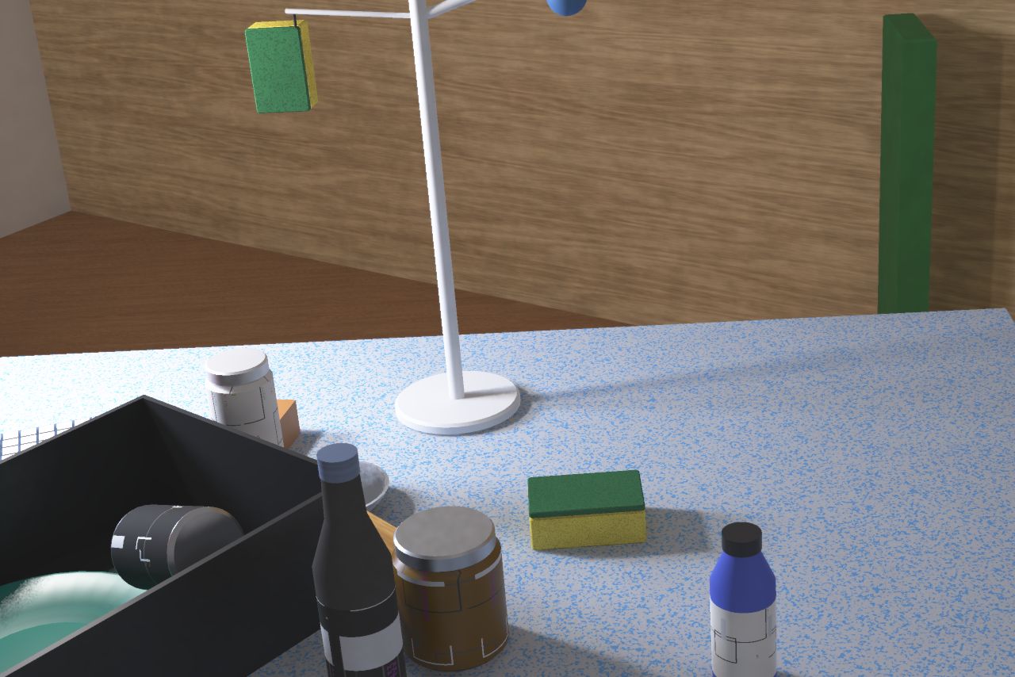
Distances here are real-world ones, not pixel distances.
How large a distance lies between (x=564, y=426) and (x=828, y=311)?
6.827ft

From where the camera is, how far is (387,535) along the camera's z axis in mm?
1423

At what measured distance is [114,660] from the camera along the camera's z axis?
3.858ft

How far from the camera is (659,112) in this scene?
368.6cm

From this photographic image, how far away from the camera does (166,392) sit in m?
1.81

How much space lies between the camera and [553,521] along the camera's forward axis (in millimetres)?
1417

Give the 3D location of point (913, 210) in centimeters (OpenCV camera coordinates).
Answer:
(79.9, -25.2, 307.6)

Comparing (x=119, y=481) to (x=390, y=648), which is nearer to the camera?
(x=390, y=648)

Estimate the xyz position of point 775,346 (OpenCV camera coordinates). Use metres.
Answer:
(0.308, 0.009, 1.799)

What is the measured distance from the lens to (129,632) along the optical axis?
1181mm

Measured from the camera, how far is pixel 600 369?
1779 millimetres

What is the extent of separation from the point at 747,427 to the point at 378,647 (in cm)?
58.1

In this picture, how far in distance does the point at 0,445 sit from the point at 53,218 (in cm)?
361.9

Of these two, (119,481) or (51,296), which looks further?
(51,296)

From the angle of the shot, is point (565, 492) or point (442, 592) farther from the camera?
point (565, 492)

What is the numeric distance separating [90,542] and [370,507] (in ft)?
0.90

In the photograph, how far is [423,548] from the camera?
4.059ft
